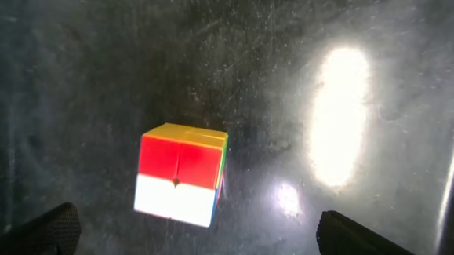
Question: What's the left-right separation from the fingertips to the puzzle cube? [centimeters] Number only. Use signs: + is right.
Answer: -1.3

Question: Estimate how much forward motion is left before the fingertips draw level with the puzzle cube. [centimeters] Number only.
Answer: 6.3

